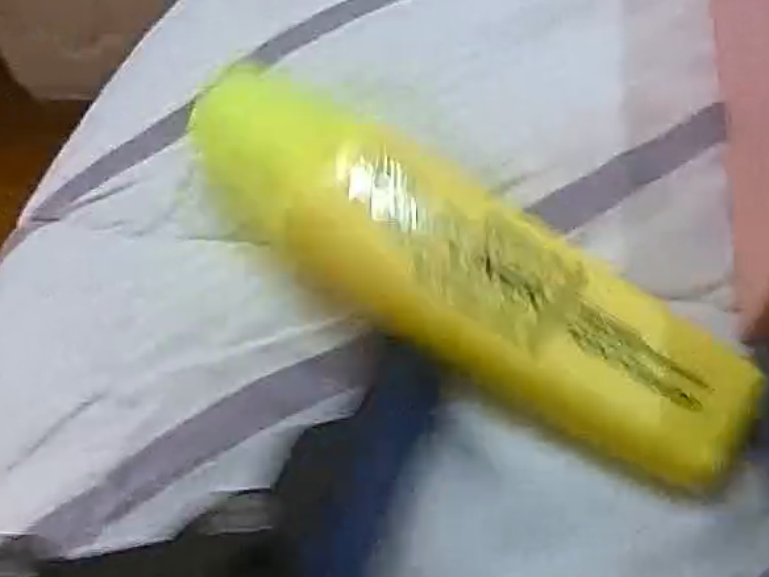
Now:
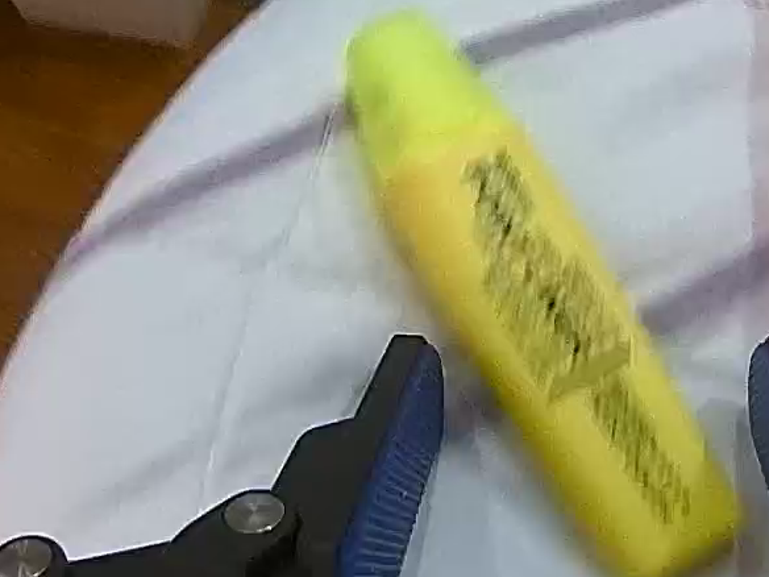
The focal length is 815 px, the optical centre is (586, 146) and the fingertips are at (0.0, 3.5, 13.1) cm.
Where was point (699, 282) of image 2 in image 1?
[570, 194]
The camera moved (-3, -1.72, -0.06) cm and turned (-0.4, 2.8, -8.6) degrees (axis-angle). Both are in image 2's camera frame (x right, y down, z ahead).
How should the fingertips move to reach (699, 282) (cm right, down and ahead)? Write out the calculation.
Same point in image 1: (570, 194)
Lens distortion: small
Corrected for the turn = (570, 194) rotated by (0.4, -2.8, 8.6) degrees = (524, 182)
Disparity in x = 524 − 699 = -175 px
Pixels from centre = 524 − 586 = -62 px
Depth = (focal length × move right − pixels from centre × move ahead) / disparity = (815 × (-3) − (-62) × (-0.06)) / (-175) = (-2445 − 3.72) / (-175) = -2448.72 / (-175) = 14.0 cm
Right of the camera = (x − centre x) × depth / focal length = (699 − 586) × 14.0 / 815 = 1.9 cm
Down from the camera = (y − centre y) × depth / focal length = (282 − 146) × 14.0 / 815 = 2.3 cm
From the fingertips = (right, down, depth) − fingertips = (1.9, 2.3, 14.0) − (0.0, 3.5, 13.1) = (1.9, -1.2, 0.9) cm
Is that point where the fingertips would close? maybe
